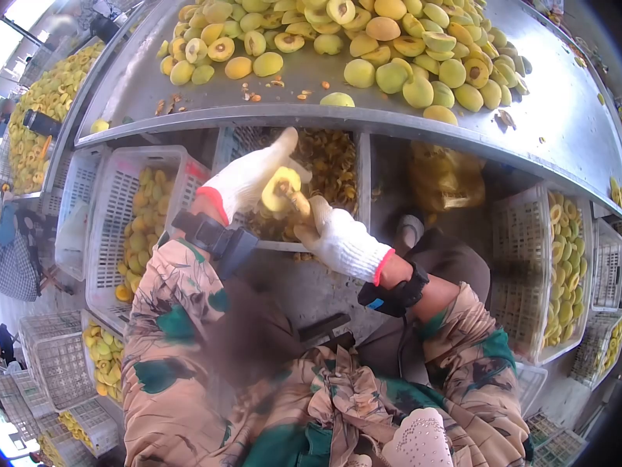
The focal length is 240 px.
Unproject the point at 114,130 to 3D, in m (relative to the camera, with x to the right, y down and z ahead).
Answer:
(-0.409, -0.217, 0.340)

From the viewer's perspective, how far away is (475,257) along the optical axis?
0.30m

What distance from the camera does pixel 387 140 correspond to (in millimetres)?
699

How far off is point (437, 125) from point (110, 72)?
877mm

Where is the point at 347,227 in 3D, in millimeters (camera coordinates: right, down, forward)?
(43, -7, 283)

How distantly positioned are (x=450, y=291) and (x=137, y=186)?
0.91 metres

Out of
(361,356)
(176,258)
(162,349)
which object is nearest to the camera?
(162,349)

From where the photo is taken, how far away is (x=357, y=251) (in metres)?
0.26

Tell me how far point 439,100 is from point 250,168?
34.2cm

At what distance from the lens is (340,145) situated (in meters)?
0.70

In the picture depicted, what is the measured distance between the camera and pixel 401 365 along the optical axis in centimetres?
34.5

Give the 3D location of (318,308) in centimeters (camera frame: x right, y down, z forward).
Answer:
(2.5, 22.6, 70.2)

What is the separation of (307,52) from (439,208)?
53.0cm

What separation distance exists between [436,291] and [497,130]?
0.35 m

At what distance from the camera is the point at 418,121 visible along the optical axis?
289 millimetres

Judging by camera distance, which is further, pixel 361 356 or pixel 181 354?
pixel 361 356

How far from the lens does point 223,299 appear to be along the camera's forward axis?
0.977 ft

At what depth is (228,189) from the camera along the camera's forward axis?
0.835 ft

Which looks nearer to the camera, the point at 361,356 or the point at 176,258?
the point at 176,258

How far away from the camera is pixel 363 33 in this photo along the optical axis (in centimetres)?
32.6

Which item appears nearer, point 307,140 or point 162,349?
point 162,349

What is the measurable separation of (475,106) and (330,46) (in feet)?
0.99

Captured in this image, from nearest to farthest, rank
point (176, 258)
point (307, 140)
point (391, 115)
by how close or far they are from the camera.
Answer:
point (176, 258)
point (391, 115)
point (307, 140)
